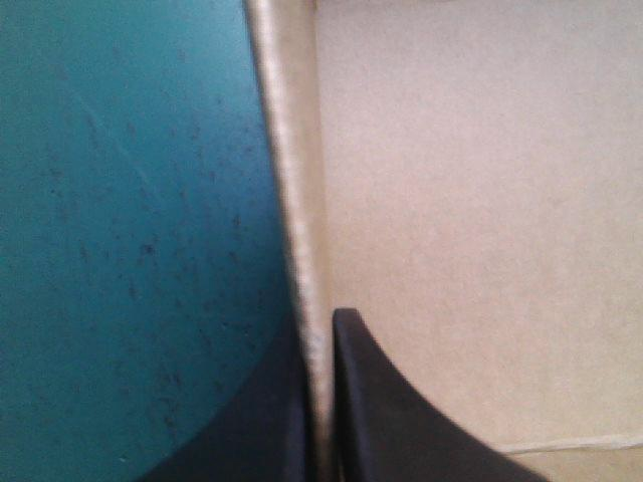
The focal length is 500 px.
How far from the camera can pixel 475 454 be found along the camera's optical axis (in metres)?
0.062

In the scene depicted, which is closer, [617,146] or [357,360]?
[357,360]

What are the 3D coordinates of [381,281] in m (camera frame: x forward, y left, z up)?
(0.216, -0.028, -0.029)

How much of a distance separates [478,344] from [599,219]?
0.074m

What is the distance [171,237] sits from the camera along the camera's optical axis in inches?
8.49

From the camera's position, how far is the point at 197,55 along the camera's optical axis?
21.1 centimetres

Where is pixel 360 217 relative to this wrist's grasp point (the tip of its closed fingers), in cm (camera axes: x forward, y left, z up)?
(9.4, -1.7, 3.1)

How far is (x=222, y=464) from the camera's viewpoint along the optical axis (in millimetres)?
62

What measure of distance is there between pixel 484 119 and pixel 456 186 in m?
0.030

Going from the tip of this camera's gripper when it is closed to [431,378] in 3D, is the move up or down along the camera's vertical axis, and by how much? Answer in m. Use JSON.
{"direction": "down", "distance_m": 0.040}

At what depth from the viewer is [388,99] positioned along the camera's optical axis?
0.208 m

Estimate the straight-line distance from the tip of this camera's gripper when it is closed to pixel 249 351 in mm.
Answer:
107

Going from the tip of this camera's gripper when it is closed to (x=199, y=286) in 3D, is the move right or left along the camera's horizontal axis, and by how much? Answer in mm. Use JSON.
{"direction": "left", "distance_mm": 53}

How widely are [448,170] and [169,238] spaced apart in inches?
4.86

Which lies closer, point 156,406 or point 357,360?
point 357,360

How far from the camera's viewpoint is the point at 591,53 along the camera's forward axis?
20.4cm

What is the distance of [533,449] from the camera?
222mm

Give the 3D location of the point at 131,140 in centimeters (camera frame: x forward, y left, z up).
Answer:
(21.3, 8.0, 3.3)

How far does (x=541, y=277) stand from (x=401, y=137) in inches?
3.39

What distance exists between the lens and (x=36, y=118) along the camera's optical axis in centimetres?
21.4

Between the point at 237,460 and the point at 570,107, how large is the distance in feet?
0.655

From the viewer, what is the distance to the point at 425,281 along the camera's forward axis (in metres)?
0.217

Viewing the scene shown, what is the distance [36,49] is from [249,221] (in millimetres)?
115

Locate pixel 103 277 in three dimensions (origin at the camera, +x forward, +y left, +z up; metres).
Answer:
(0.217, 0.093, -0.027)
